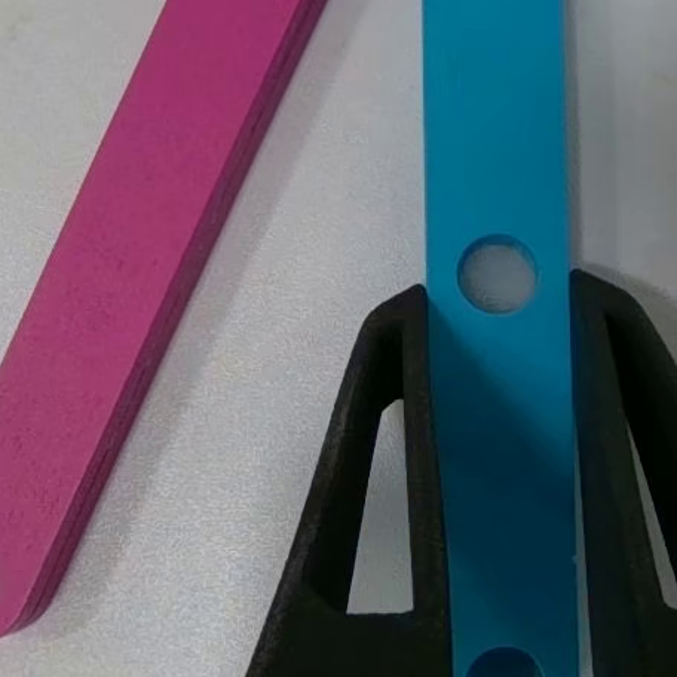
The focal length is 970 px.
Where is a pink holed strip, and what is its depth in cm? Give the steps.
Pixel: (147, 213)
Edges: (81, 187), (213, 247)
Size in pixels = sqrt((213 - 81)**2 + (247 - 187)**2) = 145 px
Actual size ~ 2.0 cm
Depth = focal length * actual size / size in pixels = 970 * 2.0 / 145 = 13.4 cm
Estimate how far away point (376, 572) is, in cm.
12.7
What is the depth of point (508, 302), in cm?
12.6
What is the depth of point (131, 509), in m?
0.132
